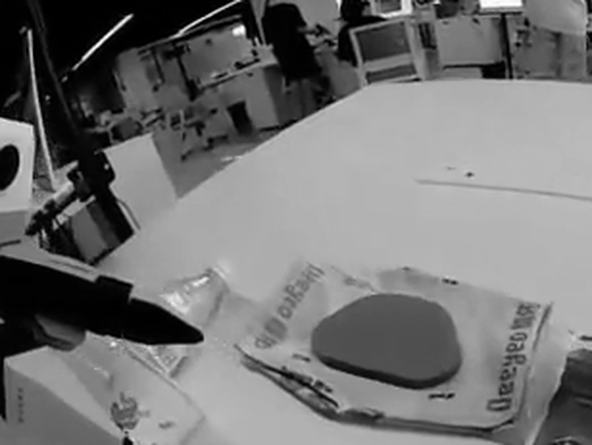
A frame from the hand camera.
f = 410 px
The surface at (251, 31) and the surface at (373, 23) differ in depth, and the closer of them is the surface at (373, 23).
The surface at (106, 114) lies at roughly 17.0 ft from the camera.
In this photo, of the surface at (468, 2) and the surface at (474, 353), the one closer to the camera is the surface at (474, 353).
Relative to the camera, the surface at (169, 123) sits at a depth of 16.1 ft.
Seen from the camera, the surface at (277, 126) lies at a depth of 14.4 ft.
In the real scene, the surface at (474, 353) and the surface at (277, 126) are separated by 14.2 ft, point to point.
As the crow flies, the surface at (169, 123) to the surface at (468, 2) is 13.1 ft.
